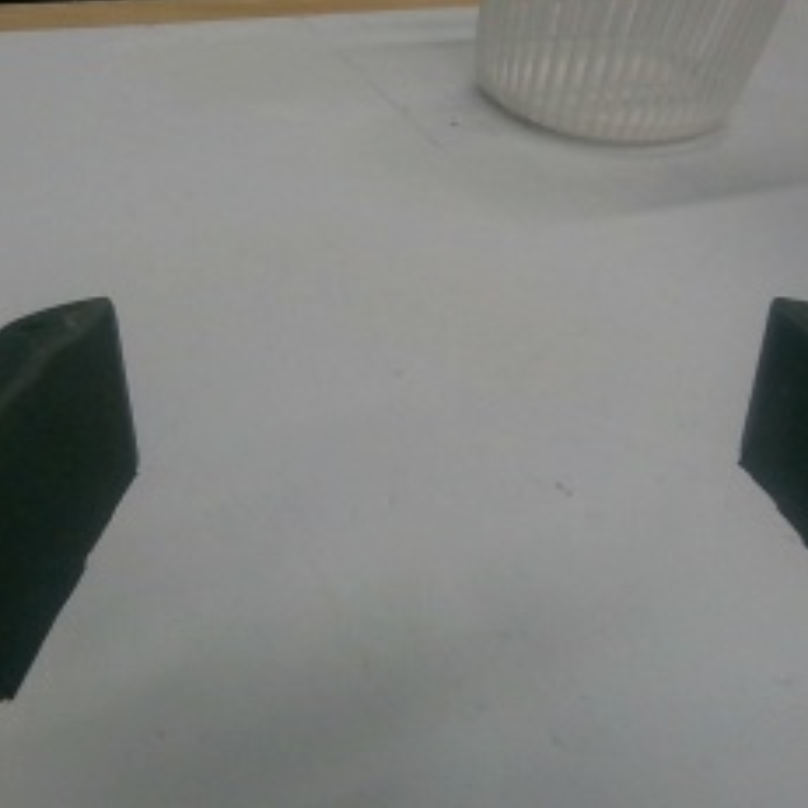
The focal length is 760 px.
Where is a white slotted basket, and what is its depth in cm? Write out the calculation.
Location: (620, 47)
Edge pixels: (477, 55), (757, 55)
Span in pixels = 757 − 477 = 280 px
Actual span ≈ 12.1 cm
Depth = focal length × actual span ÷ span in pixels = 760 × 12.1 ÷ 280 = 32.8 cm
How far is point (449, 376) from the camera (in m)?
0.213
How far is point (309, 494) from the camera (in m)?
0.178
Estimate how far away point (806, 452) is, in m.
0.085
